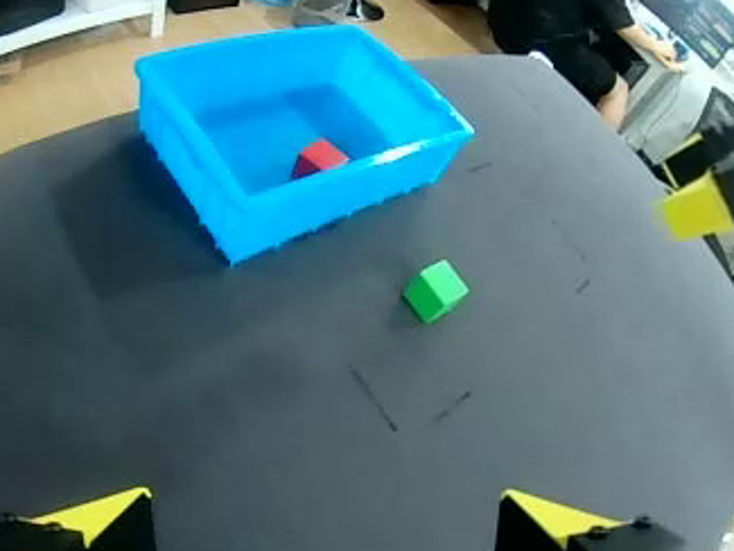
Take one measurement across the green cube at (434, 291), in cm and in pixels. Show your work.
Actual span ≈ 4.3 cm
Opposite edges: (412, 309), (458, 272)
Apparent span = √((458 − 412)² + (309 − 272)²) = 59 px
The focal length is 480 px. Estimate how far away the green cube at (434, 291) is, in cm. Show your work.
Distance from the camera = focal length × actual span / apparent span = 480 × 4.3 / 59 = 35.0 cm
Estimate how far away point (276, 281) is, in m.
0.323
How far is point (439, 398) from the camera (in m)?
0.318
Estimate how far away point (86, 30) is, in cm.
143.6
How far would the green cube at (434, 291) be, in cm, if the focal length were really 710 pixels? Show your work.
Distance from the camera = focal length × actual span / apparent span = 710 × 4.3 / 59 = 51.7 cm
